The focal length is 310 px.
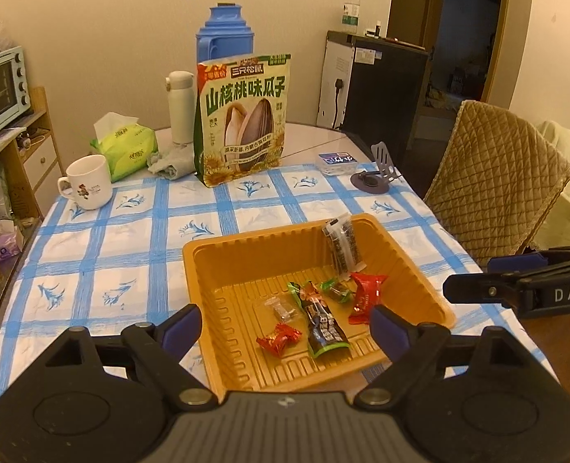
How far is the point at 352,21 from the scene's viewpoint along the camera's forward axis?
0.981 m

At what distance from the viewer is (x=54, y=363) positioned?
6.4cm

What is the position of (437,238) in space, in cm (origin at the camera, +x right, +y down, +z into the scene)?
(28.4, 1.3, 52.3)

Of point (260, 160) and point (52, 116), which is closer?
point (260, 160)

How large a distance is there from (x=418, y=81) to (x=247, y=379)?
1105 millimetres

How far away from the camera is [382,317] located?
4.70 inches

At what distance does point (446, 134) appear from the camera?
3123 millimetres

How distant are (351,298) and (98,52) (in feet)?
4.191

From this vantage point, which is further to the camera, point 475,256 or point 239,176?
point 475,256

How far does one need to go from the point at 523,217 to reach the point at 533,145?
8.19 inches

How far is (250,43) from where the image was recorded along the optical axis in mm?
570

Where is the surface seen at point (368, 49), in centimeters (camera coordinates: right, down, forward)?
(27.8, -60.4, 86.3)

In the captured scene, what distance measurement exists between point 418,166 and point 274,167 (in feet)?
7.854

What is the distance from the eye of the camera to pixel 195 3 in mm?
897

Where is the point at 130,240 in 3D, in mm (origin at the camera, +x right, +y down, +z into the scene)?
(-253, 15, 457)

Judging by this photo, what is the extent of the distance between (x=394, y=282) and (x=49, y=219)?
2.077 ft

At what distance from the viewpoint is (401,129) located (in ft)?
3.518

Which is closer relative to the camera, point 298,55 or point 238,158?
point 238,158

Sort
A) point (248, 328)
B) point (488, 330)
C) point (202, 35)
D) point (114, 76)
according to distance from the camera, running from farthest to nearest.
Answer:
1. point (114, 76)
2. point (202, 35)
3. point (248, 328)
4. point (488, 330)

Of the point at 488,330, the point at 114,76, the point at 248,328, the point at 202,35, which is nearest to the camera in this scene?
the point at 488,330

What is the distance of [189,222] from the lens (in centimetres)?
50.6

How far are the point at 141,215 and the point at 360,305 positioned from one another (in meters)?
0.397

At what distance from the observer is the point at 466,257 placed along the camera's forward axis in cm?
48.9
